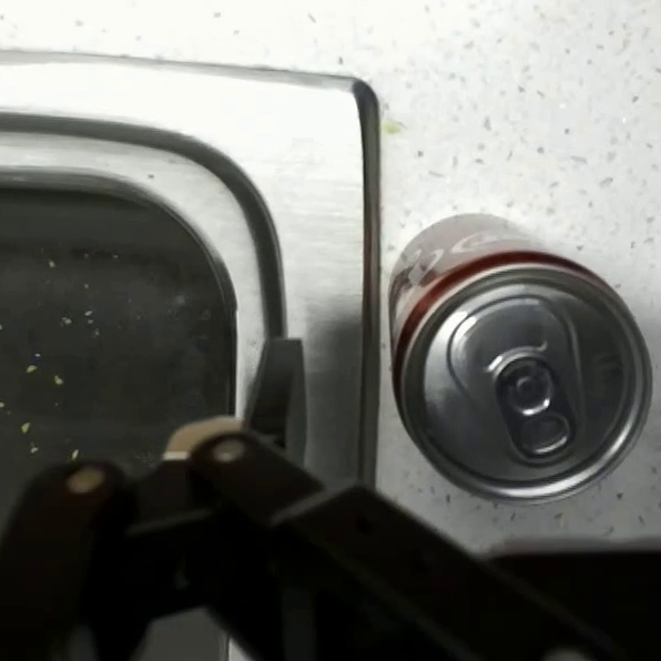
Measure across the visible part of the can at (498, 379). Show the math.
Real size ≈ 5.7 cm
Endpoints: (442, 472), (572, 259)
Size in pixels = √((572 − 442)² + (472 − 259)²) = 250 px
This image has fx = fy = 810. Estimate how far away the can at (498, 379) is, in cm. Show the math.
Distance = focal length × real size ÷ size in pixels = 810 × 5.7 ÷ 250 = 18.5 cm
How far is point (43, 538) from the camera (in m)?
0.097
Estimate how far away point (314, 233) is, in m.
0.264
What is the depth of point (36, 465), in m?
0.285
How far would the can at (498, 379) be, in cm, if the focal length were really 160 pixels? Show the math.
Distance = focal length × real size ÷ size in pixels = 160 × 5.7 ÷ 250 = 3.6 cm
